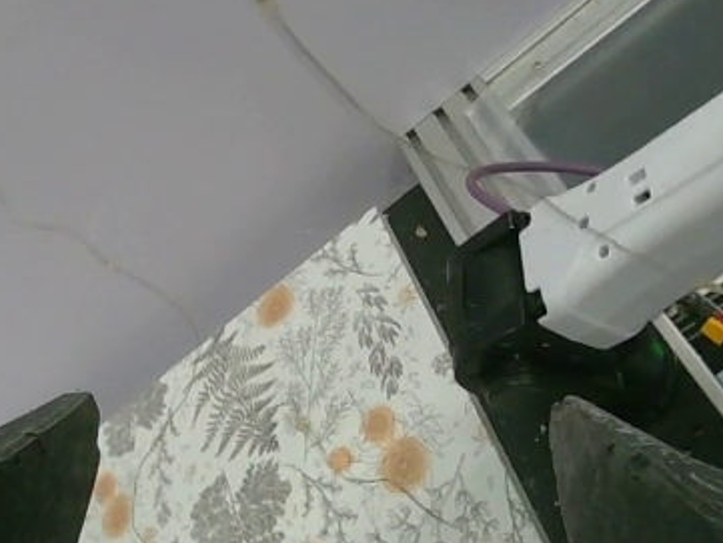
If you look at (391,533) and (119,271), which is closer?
(391,533)

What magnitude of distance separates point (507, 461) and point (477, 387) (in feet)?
0.44

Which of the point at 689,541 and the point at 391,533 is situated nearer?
the point at 689,541

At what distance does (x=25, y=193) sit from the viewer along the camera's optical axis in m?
0.62

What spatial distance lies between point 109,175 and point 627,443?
584mm

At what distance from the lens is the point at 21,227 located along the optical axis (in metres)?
0.64

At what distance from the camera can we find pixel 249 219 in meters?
0.71

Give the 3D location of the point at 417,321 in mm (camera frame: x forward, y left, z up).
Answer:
(592, -42, -38)

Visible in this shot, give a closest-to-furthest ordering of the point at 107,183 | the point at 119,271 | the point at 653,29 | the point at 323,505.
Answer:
the point at 323,505, the point at 653,29, the point at 107,183, the point at 119,271

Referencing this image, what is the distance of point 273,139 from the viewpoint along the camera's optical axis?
661 millimetres

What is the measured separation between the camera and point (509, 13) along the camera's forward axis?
64.8 centimetres

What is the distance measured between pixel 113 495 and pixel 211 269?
22.9 centimetres

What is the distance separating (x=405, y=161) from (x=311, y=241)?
4.43 inches

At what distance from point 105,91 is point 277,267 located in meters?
0.23

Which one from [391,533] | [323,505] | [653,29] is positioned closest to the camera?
[391,533]

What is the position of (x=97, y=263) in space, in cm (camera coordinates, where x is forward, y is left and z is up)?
(68.8, 23.6, 0.7)

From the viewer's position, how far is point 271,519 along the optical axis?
1.905 ft

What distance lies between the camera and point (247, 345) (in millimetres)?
693

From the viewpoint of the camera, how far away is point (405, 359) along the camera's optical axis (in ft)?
1.91

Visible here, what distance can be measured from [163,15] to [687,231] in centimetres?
40.6

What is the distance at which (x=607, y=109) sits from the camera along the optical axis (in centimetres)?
58.8

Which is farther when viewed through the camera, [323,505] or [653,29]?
[653,29]

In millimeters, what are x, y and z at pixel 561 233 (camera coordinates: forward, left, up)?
(354, -89, 17)
